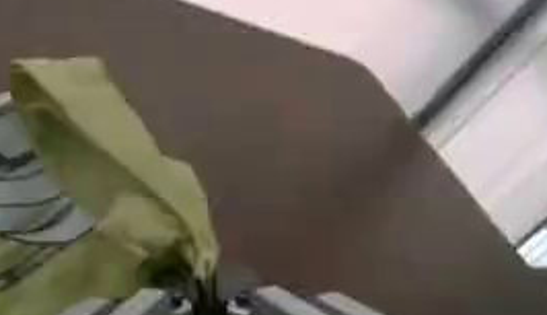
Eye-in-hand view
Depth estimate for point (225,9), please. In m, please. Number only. 1.11
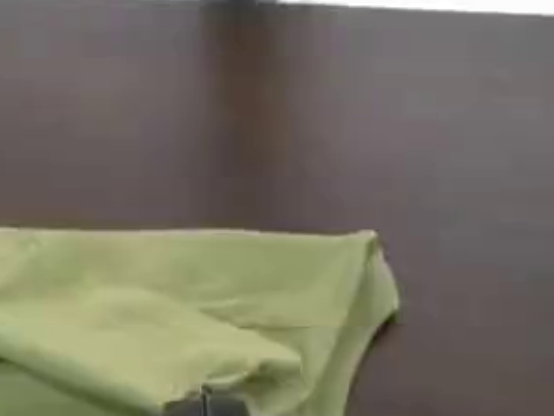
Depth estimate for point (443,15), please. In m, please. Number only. 0.59
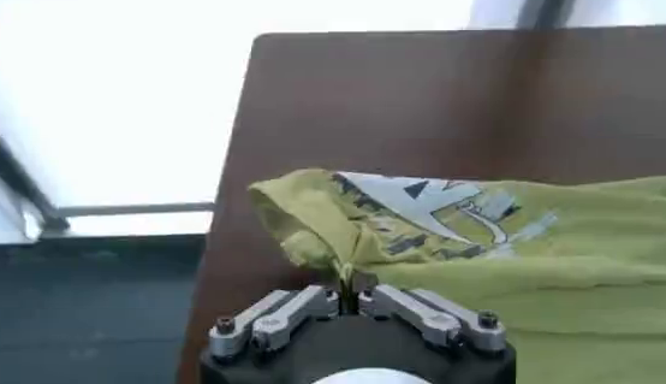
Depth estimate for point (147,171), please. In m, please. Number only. 1.05
